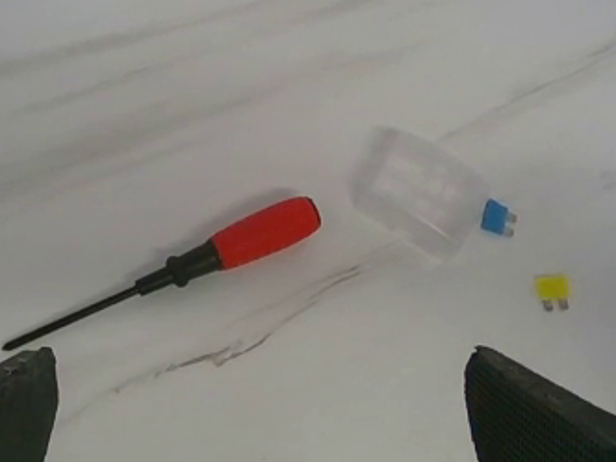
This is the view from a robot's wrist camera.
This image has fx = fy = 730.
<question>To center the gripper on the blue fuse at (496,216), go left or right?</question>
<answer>Looks like right.</answer>
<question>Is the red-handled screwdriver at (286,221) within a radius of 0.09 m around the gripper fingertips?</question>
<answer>no</answer>
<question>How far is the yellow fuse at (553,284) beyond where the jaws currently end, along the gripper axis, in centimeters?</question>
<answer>Approximately 17.1 cm.</answer>
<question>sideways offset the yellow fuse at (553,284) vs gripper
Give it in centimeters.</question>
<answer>Best guess: 17.1 cm to the right.</answer>
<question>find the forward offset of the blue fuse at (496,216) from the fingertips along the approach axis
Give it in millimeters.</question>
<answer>About 206 mm along the axis.</answer>
